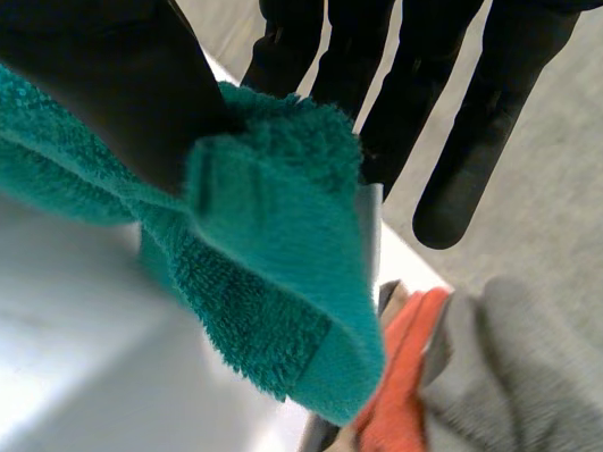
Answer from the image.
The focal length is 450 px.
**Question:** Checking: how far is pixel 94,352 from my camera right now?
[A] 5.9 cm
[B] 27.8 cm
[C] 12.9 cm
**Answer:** B

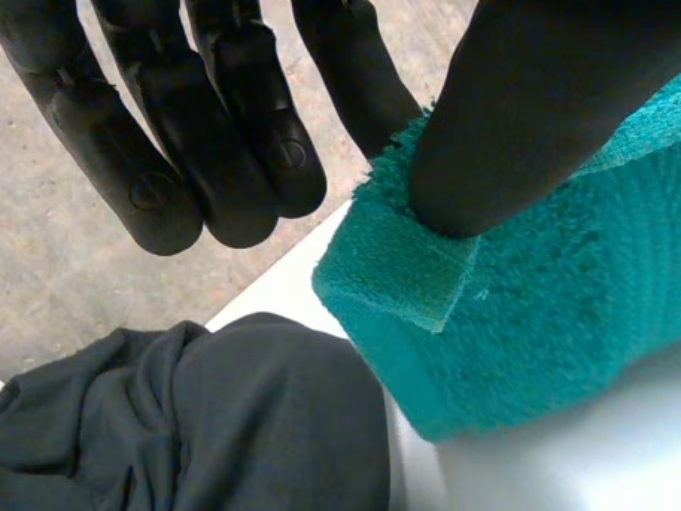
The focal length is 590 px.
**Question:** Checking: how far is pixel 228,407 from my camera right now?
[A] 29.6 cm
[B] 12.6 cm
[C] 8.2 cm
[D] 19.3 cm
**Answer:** A

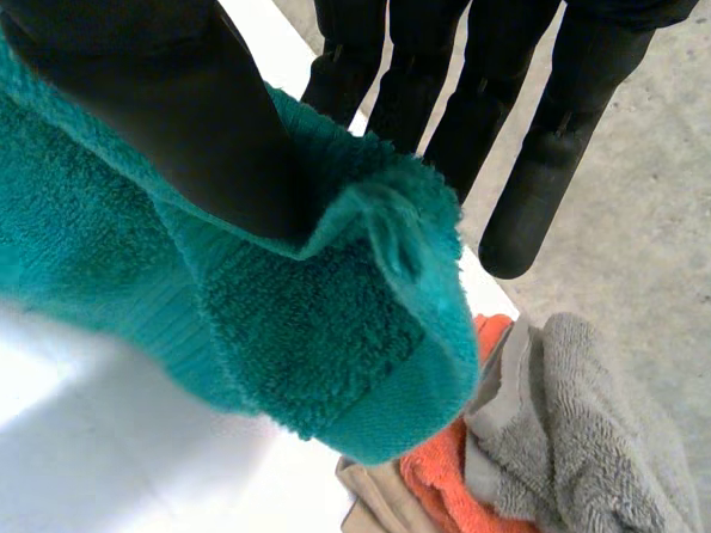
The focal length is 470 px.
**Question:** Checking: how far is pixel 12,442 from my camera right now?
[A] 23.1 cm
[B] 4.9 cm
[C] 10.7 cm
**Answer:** A

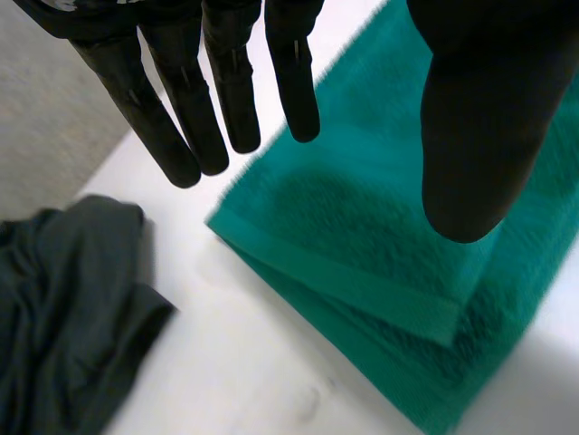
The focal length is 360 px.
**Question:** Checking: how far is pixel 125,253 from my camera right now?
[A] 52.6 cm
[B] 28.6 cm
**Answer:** B

